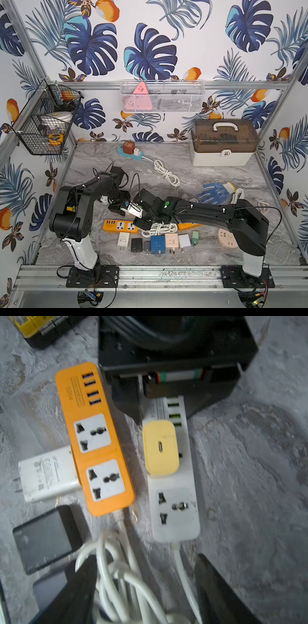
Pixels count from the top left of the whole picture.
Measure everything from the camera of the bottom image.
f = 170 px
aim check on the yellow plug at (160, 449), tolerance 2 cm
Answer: No
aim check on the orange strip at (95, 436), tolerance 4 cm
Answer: No
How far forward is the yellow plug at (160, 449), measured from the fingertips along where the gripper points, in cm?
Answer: 7 cm
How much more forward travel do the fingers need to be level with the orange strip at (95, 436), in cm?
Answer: 12 cm
